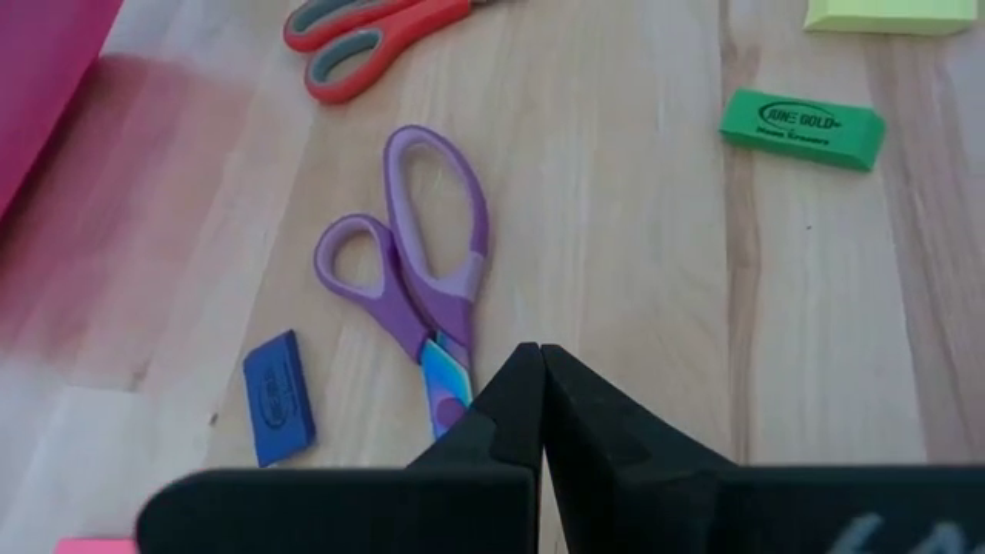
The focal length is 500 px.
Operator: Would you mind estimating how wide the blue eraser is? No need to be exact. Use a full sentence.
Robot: The real-world width of the blue eraser is close to 2 cm.
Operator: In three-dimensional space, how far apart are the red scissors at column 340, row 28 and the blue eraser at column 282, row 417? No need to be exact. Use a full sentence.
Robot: In the real scene, the red scissors at column 340, row 28 and the blue eraser at column 282, row 417 are separated by 19 cm, point to point.
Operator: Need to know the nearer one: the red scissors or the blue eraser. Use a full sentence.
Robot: Of the red scissors and the blue eraser, the camera is closer to the blue eraser.
